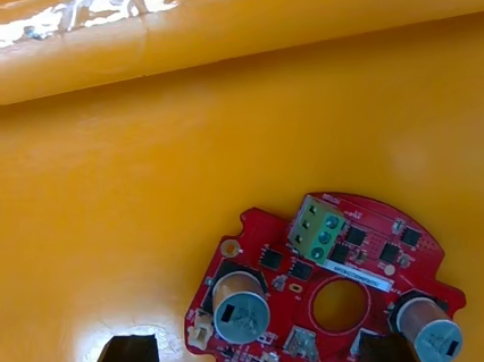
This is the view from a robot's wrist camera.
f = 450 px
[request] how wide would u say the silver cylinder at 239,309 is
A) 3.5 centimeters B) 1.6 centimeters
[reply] B) 1.6 centimeters
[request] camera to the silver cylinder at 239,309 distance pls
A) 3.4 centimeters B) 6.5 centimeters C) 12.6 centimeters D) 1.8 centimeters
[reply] C) 12.6 centimeters
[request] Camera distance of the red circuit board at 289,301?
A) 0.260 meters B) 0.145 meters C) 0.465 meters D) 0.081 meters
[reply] B) 0.145 meters
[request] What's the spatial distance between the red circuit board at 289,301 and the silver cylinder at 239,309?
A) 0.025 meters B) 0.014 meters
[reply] A) 0.025 meters
